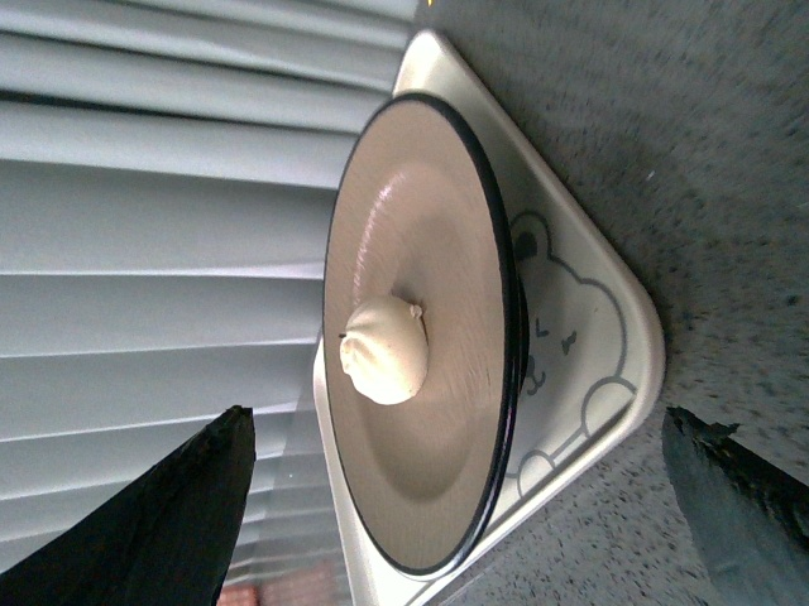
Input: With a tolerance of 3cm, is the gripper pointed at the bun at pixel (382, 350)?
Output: no
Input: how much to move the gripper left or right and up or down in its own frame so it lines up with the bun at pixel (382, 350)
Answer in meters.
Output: 0.019m to the left and 0.068m down.
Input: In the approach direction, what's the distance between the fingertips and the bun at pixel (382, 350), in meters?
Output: Approximately 0.123m.
